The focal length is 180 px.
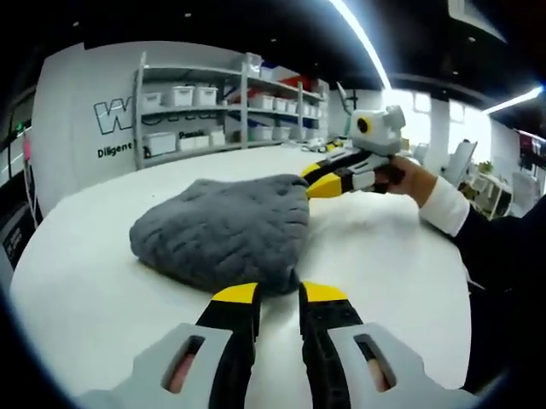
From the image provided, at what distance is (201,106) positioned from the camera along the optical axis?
5.993 ft

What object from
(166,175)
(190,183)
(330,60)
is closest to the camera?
(190,183)

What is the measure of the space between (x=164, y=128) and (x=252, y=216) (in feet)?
8.897

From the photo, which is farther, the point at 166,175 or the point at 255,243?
the point at 166,175

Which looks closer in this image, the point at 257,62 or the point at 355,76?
the point at 257,62

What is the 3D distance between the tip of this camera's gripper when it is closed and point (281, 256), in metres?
0.014

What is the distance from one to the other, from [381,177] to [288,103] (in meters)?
3.460

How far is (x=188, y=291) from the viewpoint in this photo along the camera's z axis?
14.3 centimetres

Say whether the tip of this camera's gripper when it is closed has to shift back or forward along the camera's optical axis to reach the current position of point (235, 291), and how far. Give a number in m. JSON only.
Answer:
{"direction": "back", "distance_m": 0.026}

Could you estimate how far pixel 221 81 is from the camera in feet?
7.859

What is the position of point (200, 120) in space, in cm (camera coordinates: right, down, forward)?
(-119.8, -132.3, 249.0)

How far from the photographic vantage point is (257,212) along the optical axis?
7.09 inches

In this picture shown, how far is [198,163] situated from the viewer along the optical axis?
0.808 metres

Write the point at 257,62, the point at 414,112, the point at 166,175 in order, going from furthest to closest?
the point at 414,112 > the point at 257,62 > the point at 166,175

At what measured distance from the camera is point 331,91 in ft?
16.341

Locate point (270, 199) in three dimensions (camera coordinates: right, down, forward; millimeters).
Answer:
(-6, -4, 204)

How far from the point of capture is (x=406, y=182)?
9.35 inches

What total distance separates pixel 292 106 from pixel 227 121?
1.327 meters

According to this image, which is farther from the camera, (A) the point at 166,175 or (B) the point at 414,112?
(B) the point at 414,112

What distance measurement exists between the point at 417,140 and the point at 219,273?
5.961 m

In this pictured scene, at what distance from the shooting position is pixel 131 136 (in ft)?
5.680

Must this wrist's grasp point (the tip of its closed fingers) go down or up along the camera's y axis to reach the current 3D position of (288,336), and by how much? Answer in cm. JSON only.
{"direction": "down", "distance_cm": 4.9}

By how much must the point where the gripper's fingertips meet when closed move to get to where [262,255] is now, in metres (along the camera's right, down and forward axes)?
(-0.008, -0.013, 0.004)

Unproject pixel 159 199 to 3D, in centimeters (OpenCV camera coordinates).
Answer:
(-27.3, -0.9, 35.9)

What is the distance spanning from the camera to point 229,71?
1957 millimetres

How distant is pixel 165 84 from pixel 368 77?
15.780 feet

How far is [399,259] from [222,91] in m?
3.279
